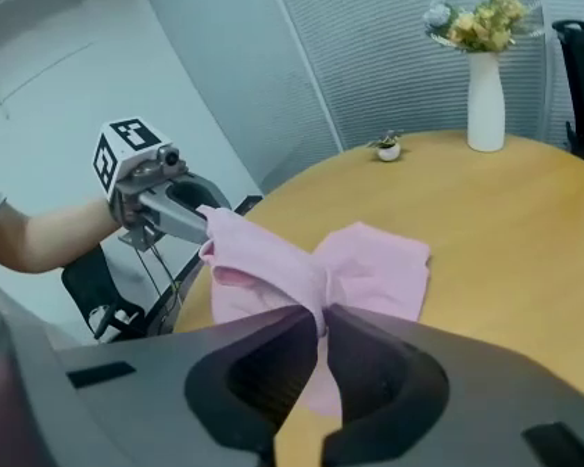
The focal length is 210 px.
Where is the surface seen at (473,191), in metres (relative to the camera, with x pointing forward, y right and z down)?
(0.299, 0.341, -0.069)

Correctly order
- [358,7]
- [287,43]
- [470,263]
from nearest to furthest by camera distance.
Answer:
[470,263], [358,7], [287,43]

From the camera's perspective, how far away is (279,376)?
9.3 cm

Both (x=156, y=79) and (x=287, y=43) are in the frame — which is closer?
(x=287, y=43)

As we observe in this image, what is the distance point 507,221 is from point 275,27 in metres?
1.207

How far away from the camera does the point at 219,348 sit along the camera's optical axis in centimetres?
7.4

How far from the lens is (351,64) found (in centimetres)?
73.5

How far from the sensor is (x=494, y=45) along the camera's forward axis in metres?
0.171

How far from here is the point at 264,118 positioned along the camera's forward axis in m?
1.262

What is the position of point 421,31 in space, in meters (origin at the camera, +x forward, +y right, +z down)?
(0.475, 0.468, -0.768)

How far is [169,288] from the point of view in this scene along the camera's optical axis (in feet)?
6.096

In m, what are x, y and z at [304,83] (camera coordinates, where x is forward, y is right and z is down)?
(0.929, 0.042, -0.781)

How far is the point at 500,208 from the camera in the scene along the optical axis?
250 millimetres

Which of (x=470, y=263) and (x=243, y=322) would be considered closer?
(x=243, y=322)

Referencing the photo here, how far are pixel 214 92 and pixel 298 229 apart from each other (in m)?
1.423

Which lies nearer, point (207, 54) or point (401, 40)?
point (401, 40)

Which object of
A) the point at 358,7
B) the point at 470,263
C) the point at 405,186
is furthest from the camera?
the point at 358,7

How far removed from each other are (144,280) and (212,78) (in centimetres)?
170.4

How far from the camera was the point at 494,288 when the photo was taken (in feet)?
0.643

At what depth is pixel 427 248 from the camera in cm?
27.3

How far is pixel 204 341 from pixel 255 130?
153.7cm

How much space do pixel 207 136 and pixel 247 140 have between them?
0.354m

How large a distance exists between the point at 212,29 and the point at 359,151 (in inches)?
48.08
